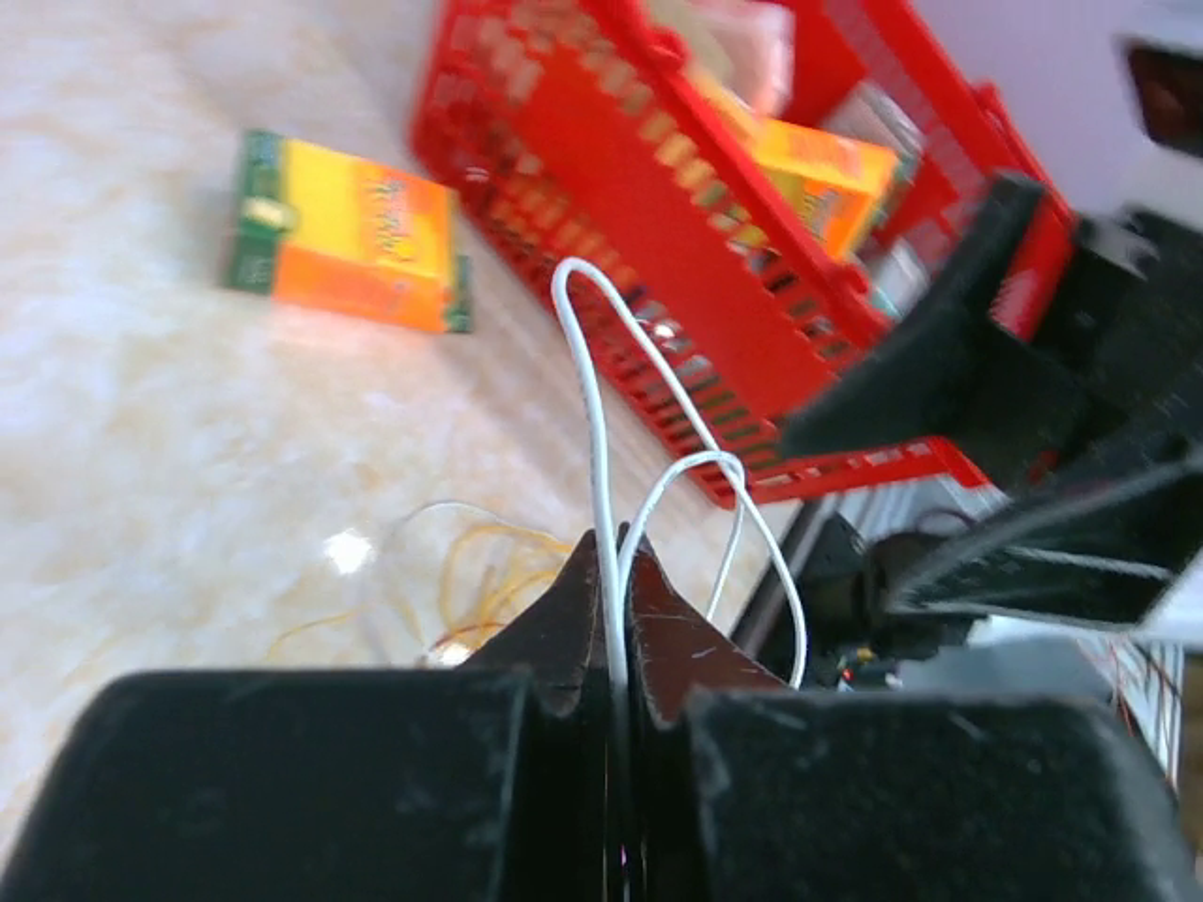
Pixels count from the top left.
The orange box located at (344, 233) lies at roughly 42 cm from the camera.
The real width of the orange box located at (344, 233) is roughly 12 cm.
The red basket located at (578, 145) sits 44 cm from the camera.
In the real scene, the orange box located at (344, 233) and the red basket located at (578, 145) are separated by 15 cm, point to point.
